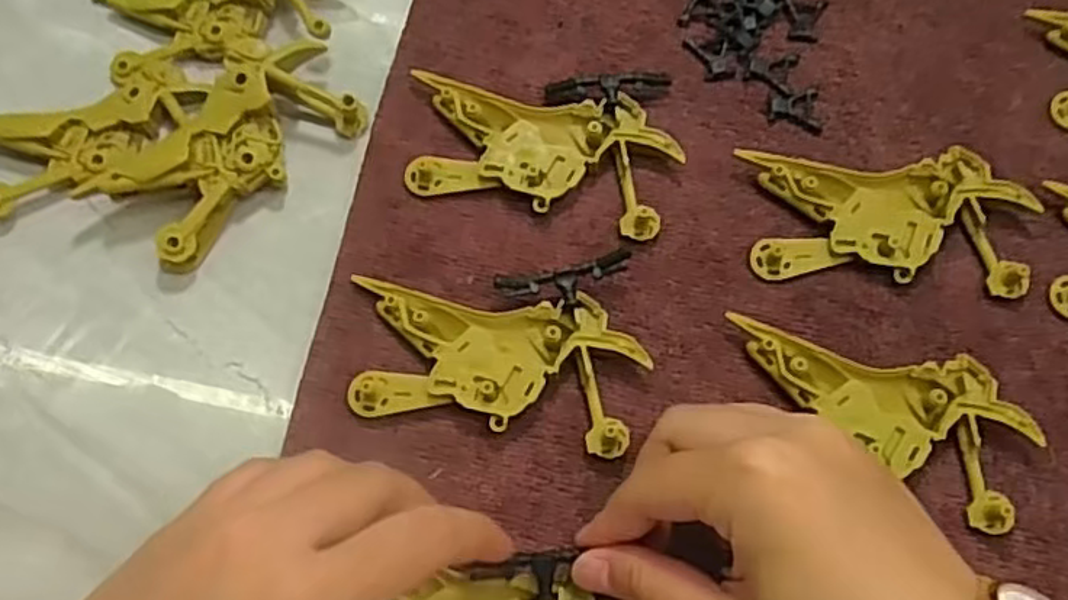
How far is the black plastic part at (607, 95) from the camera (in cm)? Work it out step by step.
Endpoints: (542, 98), (669, 91)
Real size ~ 4.9 cm
Apparent size = sqrt((669 - 542)**2 + (98 - 91)**2) = 127 px
Focal length ~ 870 px
Distance from the camera = focal length * real size / apparent size = 870 * 4.9 / 127 = 33.6 cm
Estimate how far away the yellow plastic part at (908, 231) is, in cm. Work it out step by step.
Endpoints: (760, 186), (1045, 208)
Real size ~ 10.5 cm
Apparent size = sqrt((1045 - 760)**2 + (208 - 186)**2) = 286 px
Distance from the camera = focal length * real size / apparent size = 870 * 10.5 / 286 = 31.9 cm
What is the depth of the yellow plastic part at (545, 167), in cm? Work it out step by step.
Endpoints: (434, 108), (686, 162)
Real size ~ 9.8 cm
Apparent size = sqrt((686 - 434)**2 + (162 - 108)**2) = 258 px
Distance from the camera = focal length * real size / apparent size = 870 * 9.8 / 258 = 33.0 cm
